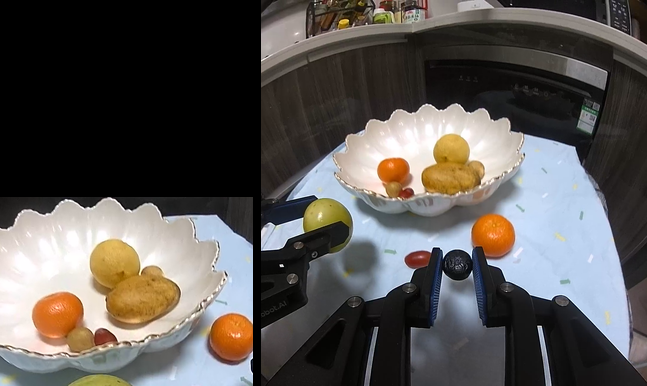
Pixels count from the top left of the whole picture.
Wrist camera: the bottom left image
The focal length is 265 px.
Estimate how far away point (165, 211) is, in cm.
51.0
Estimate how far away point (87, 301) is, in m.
0.29
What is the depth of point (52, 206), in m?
0.55
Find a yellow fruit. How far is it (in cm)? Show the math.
Position in the image: (114, 263)
Endpoints: (91, 273), (134, 249)
Size in the image = sqrt((134 - 91)^2 + (273 - 249)^2) = 49 px
Physical size ≈ 5.2 cm
Distance = focal length * physical size / size in the image = 265 * 5.2 / 49 = 28.1 cm
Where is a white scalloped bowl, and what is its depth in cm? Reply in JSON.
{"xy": [0, 278], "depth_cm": 29.5}
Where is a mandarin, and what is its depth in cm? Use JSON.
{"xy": [57, 314], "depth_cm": 22.3}
